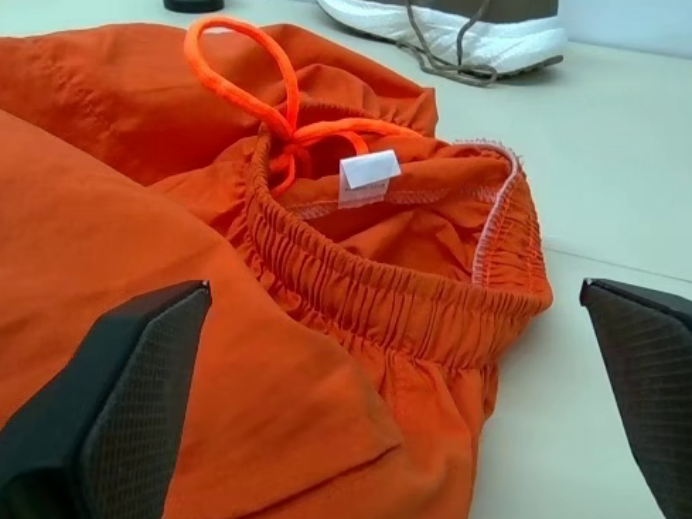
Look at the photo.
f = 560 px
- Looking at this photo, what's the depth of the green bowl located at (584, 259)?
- I can't tell, because I don't see any green bowl.
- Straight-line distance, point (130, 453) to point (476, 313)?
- About 122 mm.
